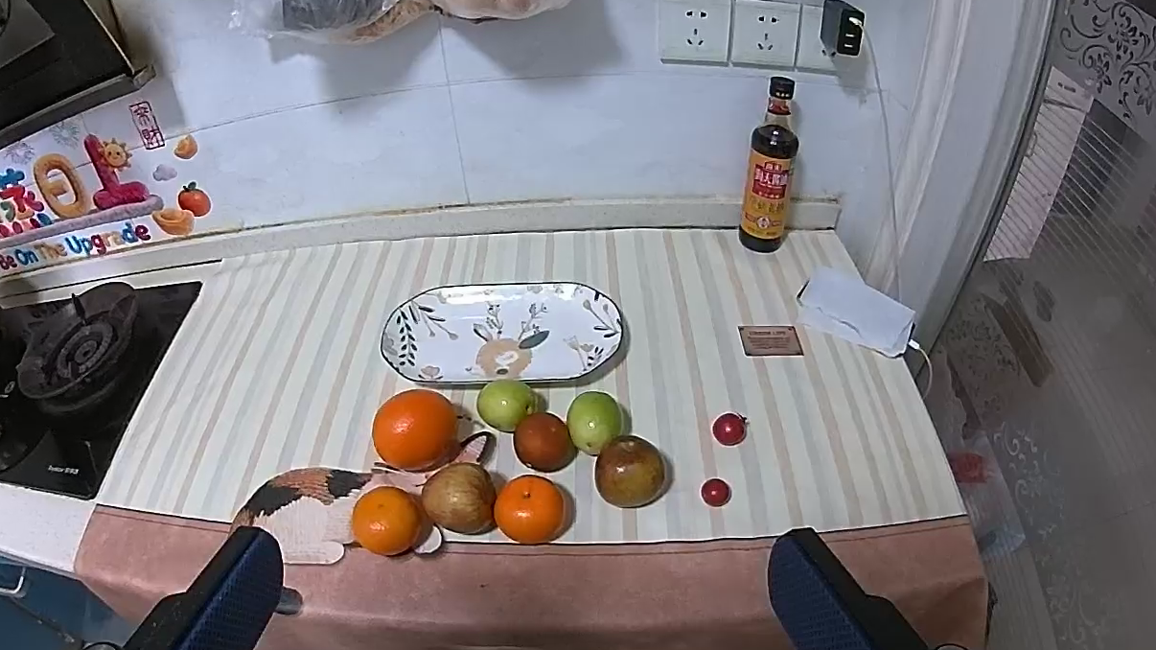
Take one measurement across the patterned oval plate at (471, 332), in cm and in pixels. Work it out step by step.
True span ≈ 28.4 cm
Opposite edges: (381, 337), (622, 331)
Span in the image = √((622 - 381)² + (337 - 331)²) = 241 px
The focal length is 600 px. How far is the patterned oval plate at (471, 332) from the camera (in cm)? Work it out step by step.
Distance = focal length × true span / span in the image = 600 × 28.4 / 241 = 70.7 cm
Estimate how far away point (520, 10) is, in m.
0.53
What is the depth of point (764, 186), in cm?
71.1
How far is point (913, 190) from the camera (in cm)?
62.5
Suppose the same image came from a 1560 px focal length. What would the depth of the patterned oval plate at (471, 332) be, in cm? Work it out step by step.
Distance = focal length × true span / span in the image = 1560 × 28.4 / 241 = 183.8 cm
